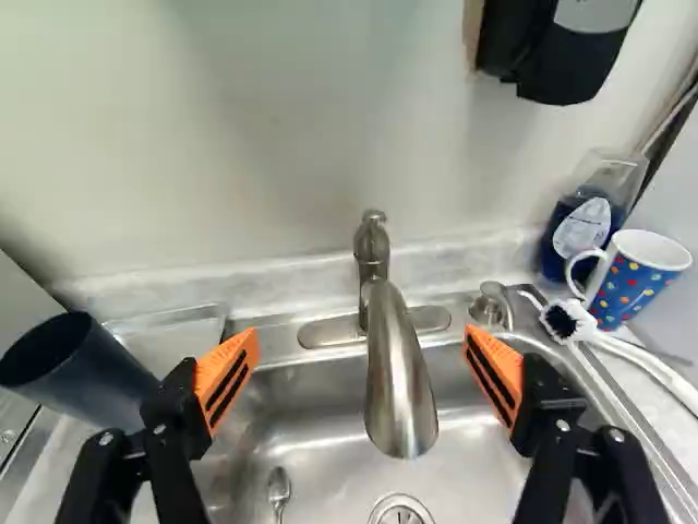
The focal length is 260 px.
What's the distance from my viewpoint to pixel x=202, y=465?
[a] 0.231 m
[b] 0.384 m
[b] 0.384 m
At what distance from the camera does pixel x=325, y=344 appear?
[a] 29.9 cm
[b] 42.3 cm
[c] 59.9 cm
[b] 42.3 cm
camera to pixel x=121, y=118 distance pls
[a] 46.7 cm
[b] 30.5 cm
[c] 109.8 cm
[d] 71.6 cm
[b] 30.5 cm
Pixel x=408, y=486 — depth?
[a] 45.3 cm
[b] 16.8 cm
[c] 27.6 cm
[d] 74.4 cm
[a] 45.3 cm
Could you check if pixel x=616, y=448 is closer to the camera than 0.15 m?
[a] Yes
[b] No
[a] Yes
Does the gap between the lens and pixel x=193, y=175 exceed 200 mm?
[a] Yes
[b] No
[a] Yes
